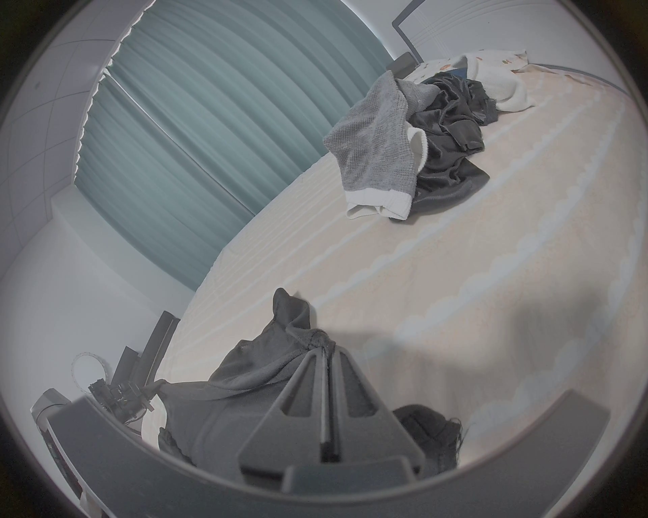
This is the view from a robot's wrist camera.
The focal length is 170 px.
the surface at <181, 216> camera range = 58.4 inches
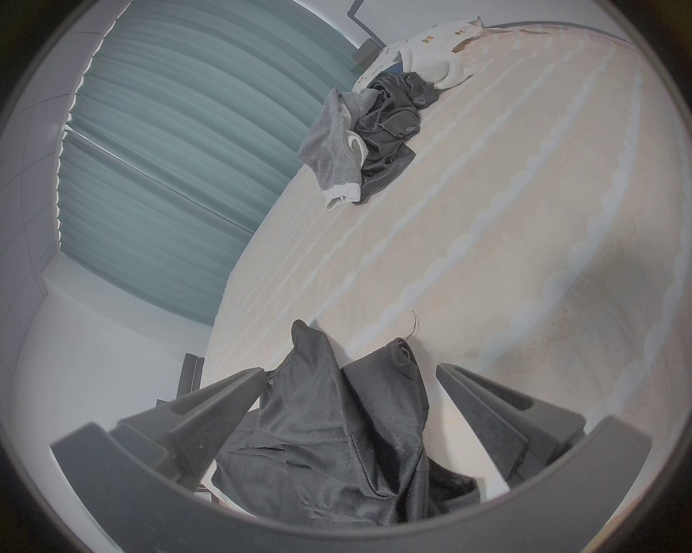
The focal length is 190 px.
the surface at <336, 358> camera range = 7.5 inches
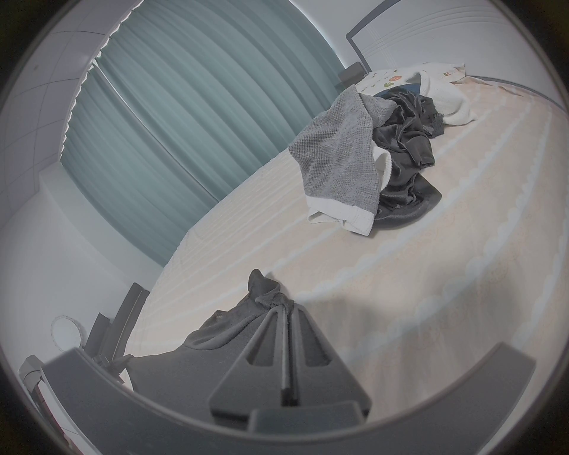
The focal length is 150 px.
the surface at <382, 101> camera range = 7.1 inches
